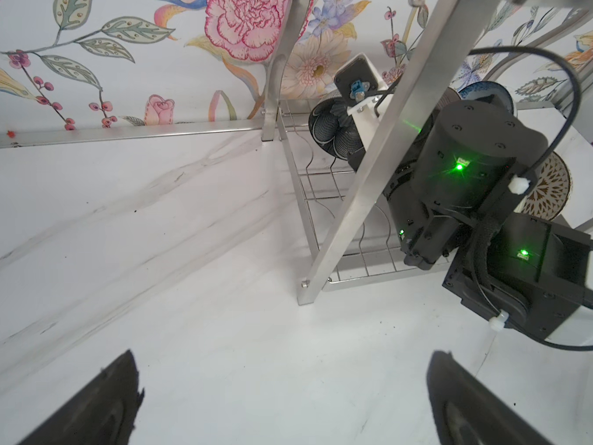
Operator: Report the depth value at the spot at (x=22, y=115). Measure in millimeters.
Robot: Its depth is about 427 mm.
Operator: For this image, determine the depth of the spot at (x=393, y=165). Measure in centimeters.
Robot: It's 16.9 cm away.
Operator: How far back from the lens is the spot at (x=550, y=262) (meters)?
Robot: About 0.229 m from the camera.
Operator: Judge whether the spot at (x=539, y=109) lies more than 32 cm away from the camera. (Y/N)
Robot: Y
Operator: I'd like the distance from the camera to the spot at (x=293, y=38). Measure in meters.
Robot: The depth is 0.310 m.
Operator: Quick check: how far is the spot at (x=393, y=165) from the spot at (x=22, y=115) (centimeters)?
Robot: ~55.7 cm
